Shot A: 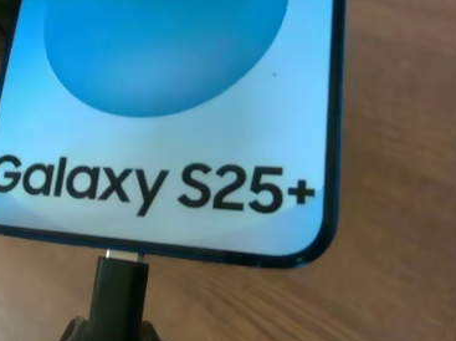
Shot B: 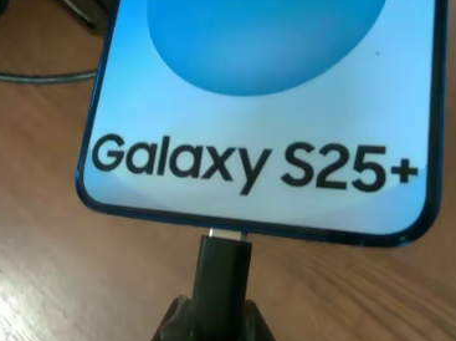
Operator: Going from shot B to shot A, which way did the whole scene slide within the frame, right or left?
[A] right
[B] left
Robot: [B] left
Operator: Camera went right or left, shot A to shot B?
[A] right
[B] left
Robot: [B] left
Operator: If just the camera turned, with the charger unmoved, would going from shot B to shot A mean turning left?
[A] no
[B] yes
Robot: [A] no
